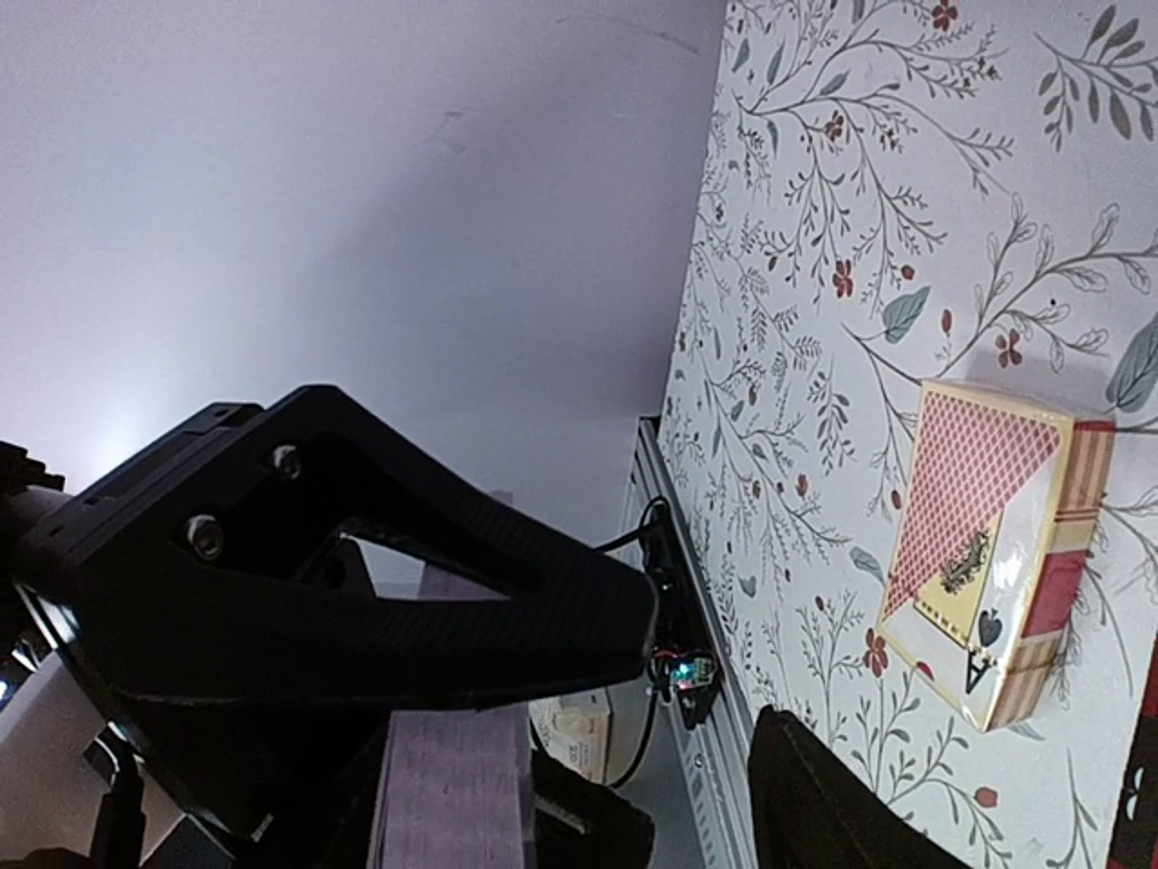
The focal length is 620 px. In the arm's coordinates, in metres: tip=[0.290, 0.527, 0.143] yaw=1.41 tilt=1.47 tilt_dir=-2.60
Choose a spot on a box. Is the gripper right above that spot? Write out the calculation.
Box: pixel (1006, 475)
Going straight down, the gripper lands at: (590, 747)
Error right in the picture: about -0.008 m (as if seen from straight overhead; perspective puts the point's pixel right of the landing spot)
Error up in the picture: about 0.053 m
Picture right, in the arm's axes = (cos(yaw), sin(yaw)) = (cos(1.41), sin(1.41)) = (0.160, 0.987)
Picture up, in the arm's axes = (-sin(yaw), cos(yaw)) = (-0.987, 0.160)
Move = error right * picture right + error up * picture up = -0.008 * (0.160, 0.987) + 0.053 * (-0.987, 0.160) = (-0.054, 0.001) m
New position = tip + move = (0.290, 0.527) + (-0.054, 0.001) = (0.236, 0.528) m
Distance to move = sqrt((-0.054)^2 + 0.001^2) = 0.054 m
Lined up (within 0.02 m)? 0.054 >= 0.02, so no
